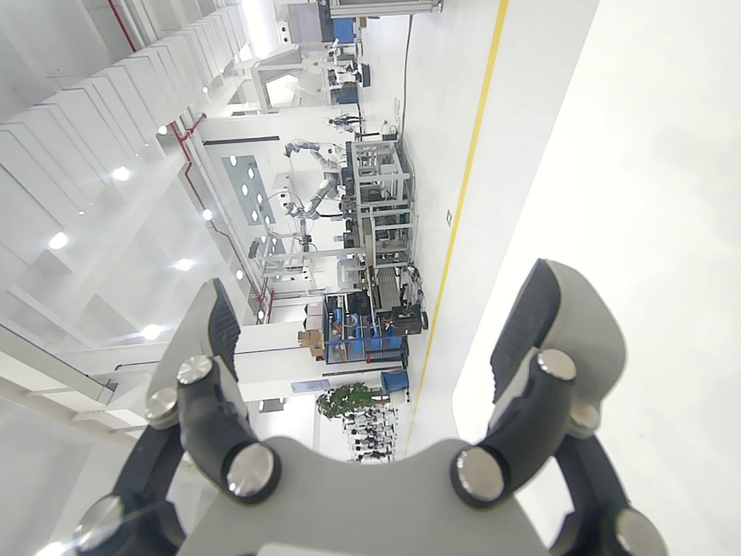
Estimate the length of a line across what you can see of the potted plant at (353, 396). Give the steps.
Physical size ~ 114.8 cm
Edges: (318, 409), (373, 390)
Size in pixels = sqrt((373 - 318)**2 + (409 - 390)**2) = 58 px
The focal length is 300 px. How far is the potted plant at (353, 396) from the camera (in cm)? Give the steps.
Depth = focal length * physical size / size in pixels = 300 * 114.8 / 58 = 593.8 cm
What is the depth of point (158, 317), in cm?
514.7
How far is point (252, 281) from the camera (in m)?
7.03
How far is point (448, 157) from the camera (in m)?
2.78
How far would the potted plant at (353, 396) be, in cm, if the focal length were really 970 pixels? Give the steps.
Depth = focal length * physical size / size in pixels = 970 * 114.8 / 58 = 1919.9 cm
